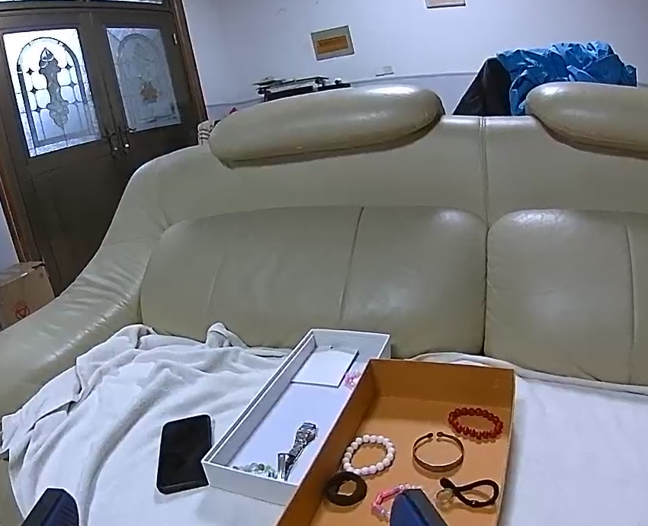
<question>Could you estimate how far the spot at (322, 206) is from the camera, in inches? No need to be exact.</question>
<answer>I'd say 37 inches.</answer>
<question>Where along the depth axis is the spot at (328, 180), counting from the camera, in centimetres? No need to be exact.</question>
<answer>Depth: 97 centimetres.</answer>
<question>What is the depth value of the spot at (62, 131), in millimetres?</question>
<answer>Close to 2822 millimetres.</answer>
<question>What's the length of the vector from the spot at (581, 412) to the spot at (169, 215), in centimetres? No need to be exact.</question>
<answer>Approximately 98 centimetres.</answer>
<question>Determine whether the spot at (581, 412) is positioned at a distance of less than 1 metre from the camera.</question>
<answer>yes</answer>
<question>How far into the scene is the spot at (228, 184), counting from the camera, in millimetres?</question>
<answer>It's roughly 1068 millimetres from the lens.</answer>
